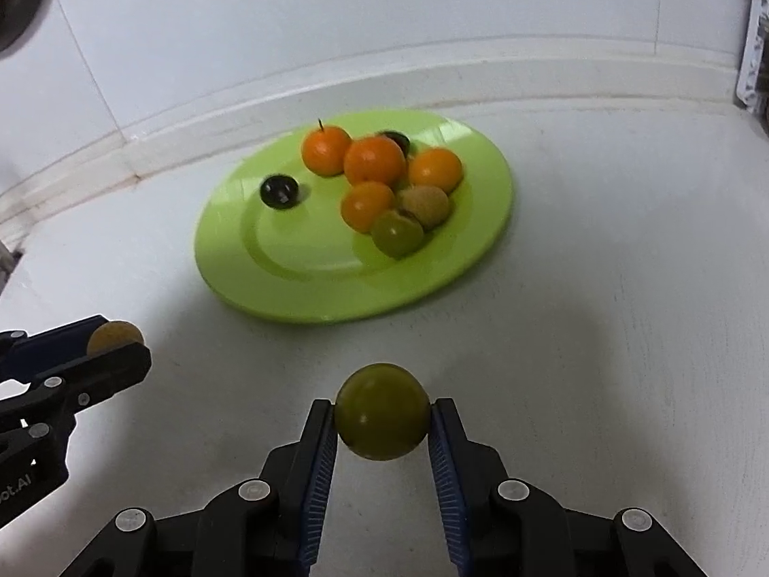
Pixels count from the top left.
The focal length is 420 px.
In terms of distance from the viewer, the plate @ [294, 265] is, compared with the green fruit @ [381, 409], farther.
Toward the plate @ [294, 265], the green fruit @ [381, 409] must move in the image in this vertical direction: up.
